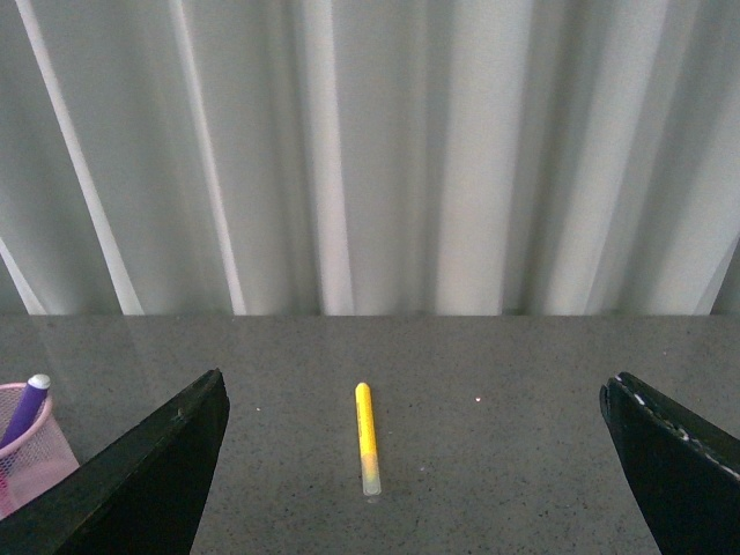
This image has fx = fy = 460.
[request] Horizontal alignment with the cup at pixel (41, 454) requires moving which way, left or right?
[reply] left
[request] What's the forward offset of the cup at pixel (41, 454) from the fingertips along the tool axis?
[reply] approx. 168 mm
